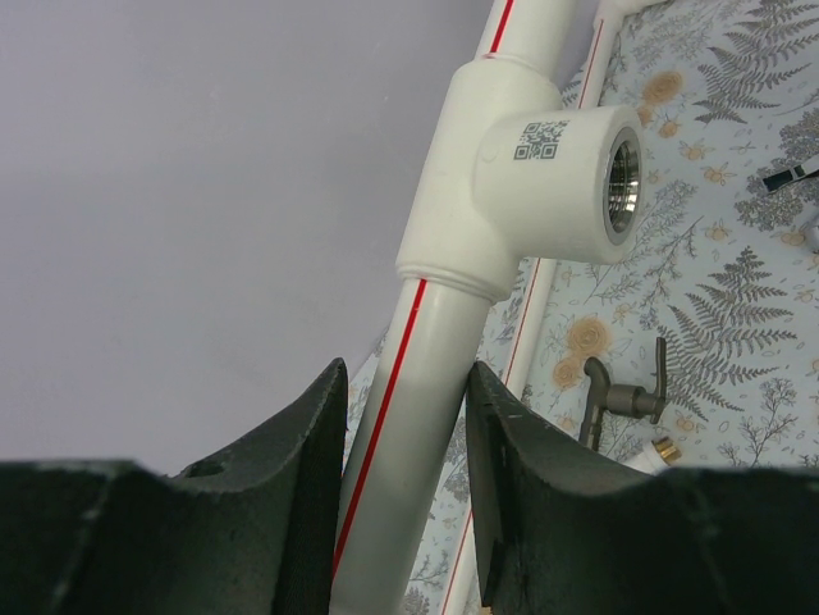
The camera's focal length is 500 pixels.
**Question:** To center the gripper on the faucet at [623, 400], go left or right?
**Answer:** right

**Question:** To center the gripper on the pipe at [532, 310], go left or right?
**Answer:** right

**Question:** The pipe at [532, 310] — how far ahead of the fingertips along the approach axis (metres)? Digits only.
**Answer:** 0.279

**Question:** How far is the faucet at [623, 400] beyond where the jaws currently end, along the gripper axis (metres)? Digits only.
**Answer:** 0.144

